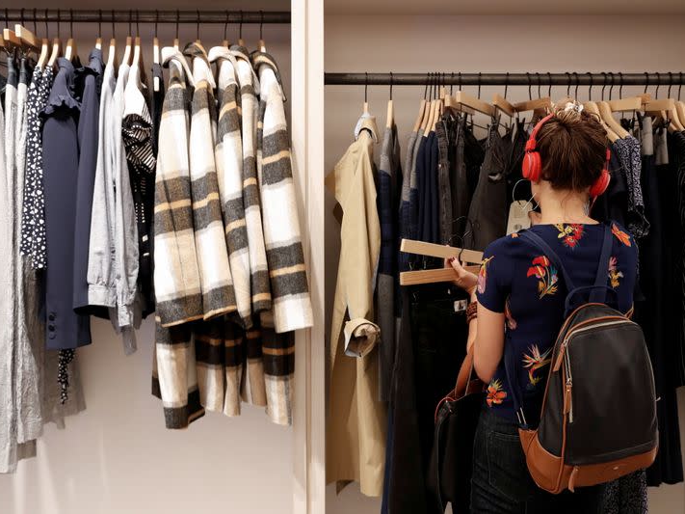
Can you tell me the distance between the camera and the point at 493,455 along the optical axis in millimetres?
1144

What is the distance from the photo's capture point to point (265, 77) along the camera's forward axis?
1.37 metres

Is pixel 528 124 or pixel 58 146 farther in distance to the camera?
pixel 528 124

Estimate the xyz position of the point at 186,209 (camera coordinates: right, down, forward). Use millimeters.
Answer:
(-398, -120, 1262)

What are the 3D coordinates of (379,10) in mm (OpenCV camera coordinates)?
(131, -888, 1804)

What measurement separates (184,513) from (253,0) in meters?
1.84

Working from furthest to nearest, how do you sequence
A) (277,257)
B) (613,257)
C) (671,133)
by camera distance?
(671,133) → (277,257) → (613,257)

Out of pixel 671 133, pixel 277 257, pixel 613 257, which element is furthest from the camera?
pixel 671 133

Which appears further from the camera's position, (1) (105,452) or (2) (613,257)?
(1) (105,452)

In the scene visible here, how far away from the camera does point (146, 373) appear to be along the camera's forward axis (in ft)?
5.91

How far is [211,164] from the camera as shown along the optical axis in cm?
127

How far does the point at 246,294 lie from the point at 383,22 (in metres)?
1.20

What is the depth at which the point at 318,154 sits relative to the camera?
55.2 inches

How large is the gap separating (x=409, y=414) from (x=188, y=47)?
1.19 meters

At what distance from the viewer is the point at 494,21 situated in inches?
73.6

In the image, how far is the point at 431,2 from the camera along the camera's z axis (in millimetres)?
1749

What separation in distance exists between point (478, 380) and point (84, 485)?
1.48 meters

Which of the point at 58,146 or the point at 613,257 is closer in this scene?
the point at 613,257

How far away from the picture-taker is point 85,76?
1.38 m

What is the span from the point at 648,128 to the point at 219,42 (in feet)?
4.69

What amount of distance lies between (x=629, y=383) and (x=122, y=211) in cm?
124

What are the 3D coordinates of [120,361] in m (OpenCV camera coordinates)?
(-0.80, 0.38, 1.79)

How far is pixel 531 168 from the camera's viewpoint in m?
1.08
